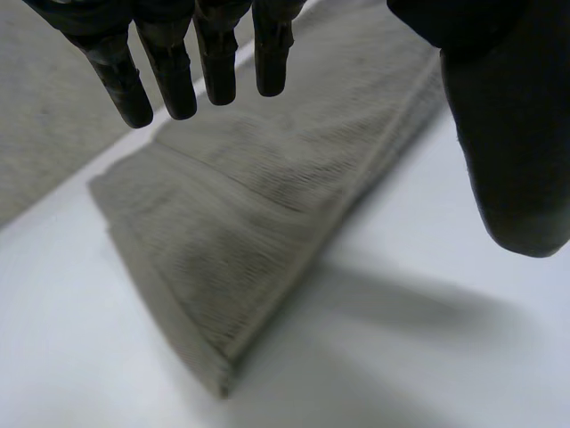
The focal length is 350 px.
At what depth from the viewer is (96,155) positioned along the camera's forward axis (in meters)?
0.606

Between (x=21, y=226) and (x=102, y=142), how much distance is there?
0.188 metres

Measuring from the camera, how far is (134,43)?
608 mm

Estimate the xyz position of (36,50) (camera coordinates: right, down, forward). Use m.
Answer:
(-0.379, -0.253, 0.525)

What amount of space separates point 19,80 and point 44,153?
0.362 feet

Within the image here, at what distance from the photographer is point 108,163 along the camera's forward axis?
1.827 feet

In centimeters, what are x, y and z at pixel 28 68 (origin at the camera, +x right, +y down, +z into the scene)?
(-38.9, -22.5, 52.5)

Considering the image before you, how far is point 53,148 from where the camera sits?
566 millimetres

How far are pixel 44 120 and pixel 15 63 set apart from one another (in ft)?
0.277

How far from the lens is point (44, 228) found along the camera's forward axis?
459mm

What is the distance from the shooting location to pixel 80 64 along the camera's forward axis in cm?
56.4

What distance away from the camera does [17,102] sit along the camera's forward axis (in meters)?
0.524

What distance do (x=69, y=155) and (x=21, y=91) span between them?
0.362 ft

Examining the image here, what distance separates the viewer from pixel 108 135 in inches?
24.13
